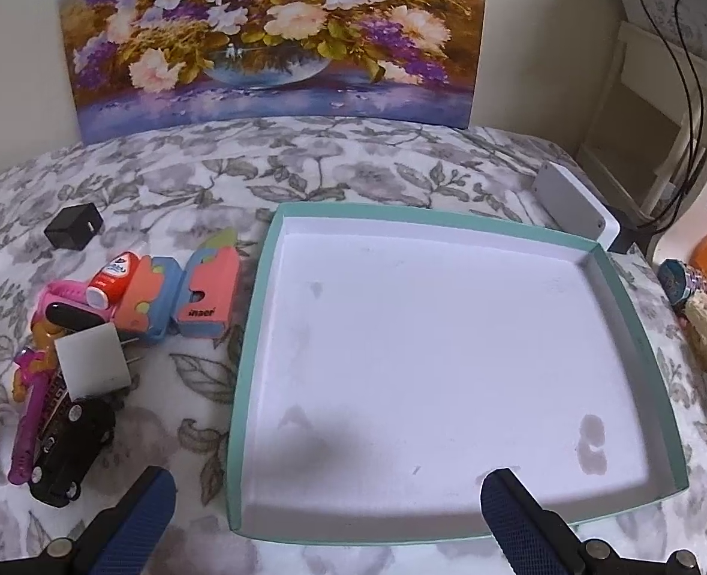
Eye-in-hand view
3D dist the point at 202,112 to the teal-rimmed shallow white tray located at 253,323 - 41 cm
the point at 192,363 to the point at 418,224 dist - 20 cm
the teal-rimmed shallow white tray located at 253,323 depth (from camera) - 20 cm
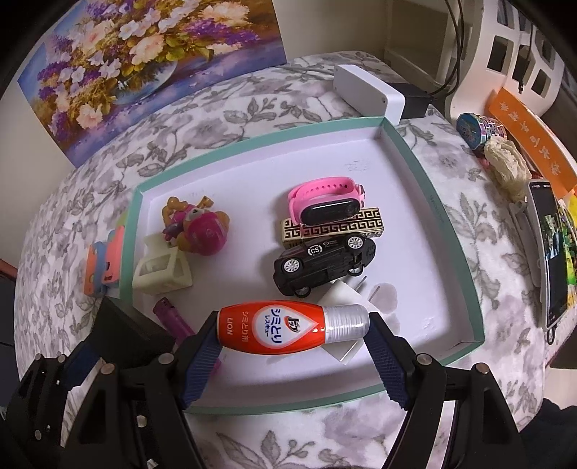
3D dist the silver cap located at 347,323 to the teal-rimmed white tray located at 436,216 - 13 cm
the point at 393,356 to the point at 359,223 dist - 11 cm
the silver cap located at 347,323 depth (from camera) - 10 cm
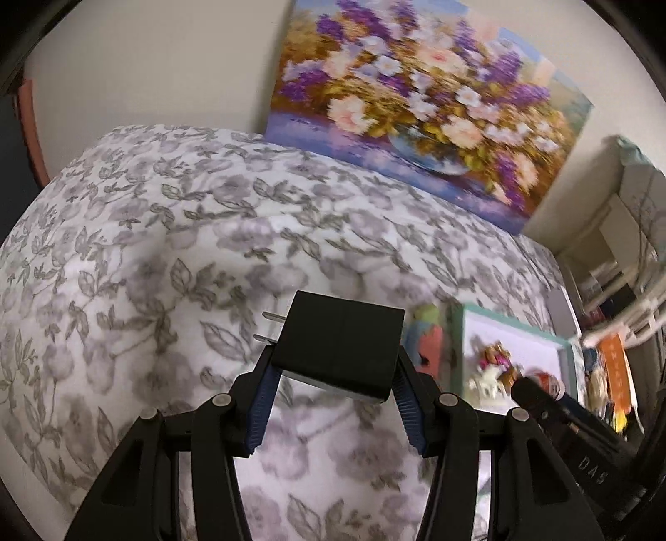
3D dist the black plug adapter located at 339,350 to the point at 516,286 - 44 cm
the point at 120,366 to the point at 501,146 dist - 65 cm
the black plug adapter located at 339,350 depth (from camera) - 10 cm
